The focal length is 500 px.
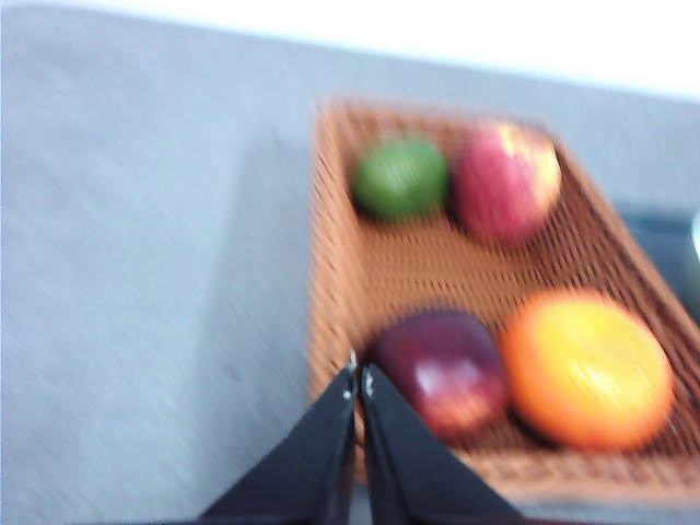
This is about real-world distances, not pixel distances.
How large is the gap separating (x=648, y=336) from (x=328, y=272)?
15.4 cm

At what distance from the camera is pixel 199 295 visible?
0.303m

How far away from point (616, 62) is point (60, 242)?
73.6cm

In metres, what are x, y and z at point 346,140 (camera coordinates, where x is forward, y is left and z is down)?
(0.382, 0.014, -0.093)

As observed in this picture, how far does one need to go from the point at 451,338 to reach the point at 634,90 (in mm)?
674

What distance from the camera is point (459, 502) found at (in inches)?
2.82

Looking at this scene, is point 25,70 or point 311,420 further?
point 25,70

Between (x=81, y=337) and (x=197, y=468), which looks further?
(x=81, y=337)

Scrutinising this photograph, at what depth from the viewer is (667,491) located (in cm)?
18.6

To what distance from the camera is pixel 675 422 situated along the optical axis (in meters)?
0.241

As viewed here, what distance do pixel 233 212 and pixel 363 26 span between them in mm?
423

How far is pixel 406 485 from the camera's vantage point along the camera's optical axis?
76 mm

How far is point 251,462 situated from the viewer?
0.232m

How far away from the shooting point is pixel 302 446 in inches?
3.43

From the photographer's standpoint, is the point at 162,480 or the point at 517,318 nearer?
the point at 162,480

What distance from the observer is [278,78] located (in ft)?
1.848

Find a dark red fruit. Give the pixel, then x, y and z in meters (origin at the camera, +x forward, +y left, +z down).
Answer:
[443,371], at (0.204, -0.033, 0.045)

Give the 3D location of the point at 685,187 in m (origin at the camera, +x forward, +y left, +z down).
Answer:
(0.518, -0.333, -0.077)

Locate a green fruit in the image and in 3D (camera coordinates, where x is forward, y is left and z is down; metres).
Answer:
(401, 178), at (0.332, -0.025, -0.056)
